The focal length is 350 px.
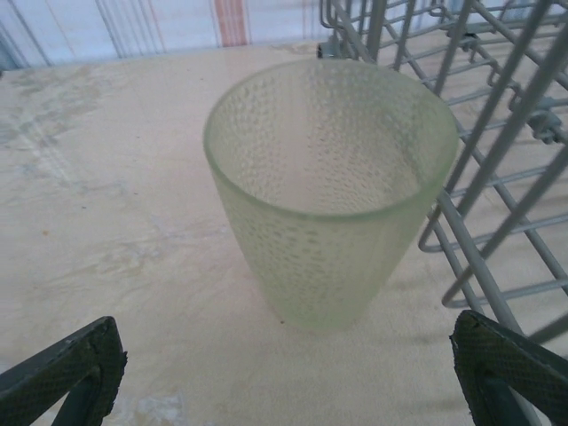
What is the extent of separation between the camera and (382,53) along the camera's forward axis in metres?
0.352

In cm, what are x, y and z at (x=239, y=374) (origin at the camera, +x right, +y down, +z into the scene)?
(-2.0, 8.1, 17.1)

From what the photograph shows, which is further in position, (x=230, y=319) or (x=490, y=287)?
(x=230, y=319)

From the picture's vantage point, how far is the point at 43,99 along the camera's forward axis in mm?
340

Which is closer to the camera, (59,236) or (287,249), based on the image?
(287,249)

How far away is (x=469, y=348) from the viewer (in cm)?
8.7

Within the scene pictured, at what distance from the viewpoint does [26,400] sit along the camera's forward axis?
0.062m

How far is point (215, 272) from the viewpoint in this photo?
0.682ft

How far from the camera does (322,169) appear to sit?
0.550 ft

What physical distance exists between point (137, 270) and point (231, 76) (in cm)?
21.8

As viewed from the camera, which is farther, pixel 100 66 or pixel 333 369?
pixel 100 66

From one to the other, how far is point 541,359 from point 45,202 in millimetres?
292

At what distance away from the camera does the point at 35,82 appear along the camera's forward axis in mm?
361

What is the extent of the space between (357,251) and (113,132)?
0.273 metres

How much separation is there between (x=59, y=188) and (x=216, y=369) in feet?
0.616

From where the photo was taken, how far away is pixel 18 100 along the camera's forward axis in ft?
1.121

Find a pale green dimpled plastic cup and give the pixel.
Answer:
(328, 186)

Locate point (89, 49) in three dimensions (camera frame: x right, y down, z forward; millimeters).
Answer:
(-228, -192, 407)
